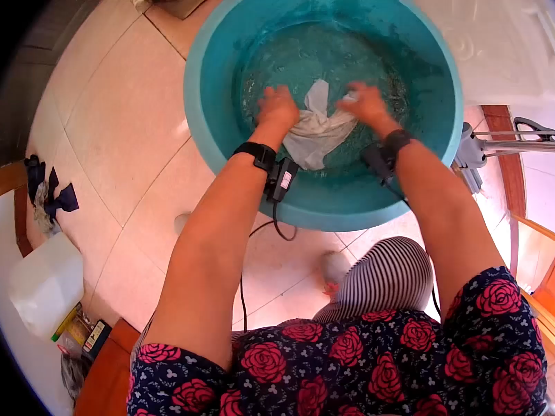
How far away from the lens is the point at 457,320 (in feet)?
0.397

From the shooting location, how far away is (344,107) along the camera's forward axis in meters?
0.418

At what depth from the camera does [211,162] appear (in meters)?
0.323

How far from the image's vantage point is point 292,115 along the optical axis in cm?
32.3

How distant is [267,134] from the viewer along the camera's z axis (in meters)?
0.292

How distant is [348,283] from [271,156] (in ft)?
0.755

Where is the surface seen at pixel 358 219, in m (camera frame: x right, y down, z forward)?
(0.141, 0.020, 0.353)

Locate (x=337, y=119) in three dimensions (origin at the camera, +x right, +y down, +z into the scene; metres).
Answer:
(0.136, -0.208, 0.451)

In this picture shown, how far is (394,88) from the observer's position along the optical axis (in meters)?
0.417

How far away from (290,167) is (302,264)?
0.351m

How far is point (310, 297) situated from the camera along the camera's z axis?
616mm

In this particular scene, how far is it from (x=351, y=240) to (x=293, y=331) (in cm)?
41.8

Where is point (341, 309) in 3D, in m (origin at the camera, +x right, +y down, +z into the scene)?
(0.107, 0.178, 0.330)

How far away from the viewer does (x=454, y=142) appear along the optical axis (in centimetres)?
30.6

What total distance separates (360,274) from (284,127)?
0.254 meters

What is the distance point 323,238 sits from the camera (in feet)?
1.861

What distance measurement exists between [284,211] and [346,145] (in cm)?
25.1
